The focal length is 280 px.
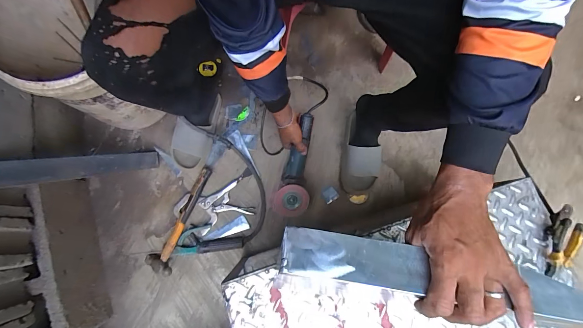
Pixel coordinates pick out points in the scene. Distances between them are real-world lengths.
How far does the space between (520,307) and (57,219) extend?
92.0cm

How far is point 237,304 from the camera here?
51.9 cm

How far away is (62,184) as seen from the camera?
2.483ft

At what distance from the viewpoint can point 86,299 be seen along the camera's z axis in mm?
692

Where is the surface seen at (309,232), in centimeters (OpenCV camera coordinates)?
(2.0, 7.6, 30.5)

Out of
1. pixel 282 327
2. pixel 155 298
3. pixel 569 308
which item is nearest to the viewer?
pixel 569 308

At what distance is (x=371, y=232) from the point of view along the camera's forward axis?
1.839ft

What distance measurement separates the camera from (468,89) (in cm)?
31.1

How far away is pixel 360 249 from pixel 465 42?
0.27m

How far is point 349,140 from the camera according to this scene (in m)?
0.87

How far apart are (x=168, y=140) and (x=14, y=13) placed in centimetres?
44.0

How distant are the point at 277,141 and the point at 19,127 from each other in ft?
2.13

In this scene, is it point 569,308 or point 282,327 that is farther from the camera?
point 282,327

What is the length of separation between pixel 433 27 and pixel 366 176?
1.694ft

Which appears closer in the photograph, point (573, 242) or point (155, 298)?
point (573, 242)

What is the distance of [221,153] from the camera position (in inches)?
35.70

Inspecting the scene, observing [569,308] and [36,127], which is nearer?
[569,308]

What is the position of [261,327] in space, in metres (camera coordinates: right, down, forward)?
(-0.055, 0.303, 0.515)

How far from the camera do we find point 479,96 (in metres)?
0.30

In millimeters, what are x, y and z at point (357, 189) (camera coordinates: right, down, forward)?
(199, 78, 844)

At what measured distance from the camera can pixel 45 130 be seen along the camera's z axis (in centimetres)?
72.9

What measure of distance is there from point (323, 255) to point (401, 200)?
2.176ft

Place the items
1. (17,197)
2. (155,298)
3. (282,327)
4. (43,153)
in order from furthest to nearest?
(155,298)
(43,153)
(17,197)
(282,327)
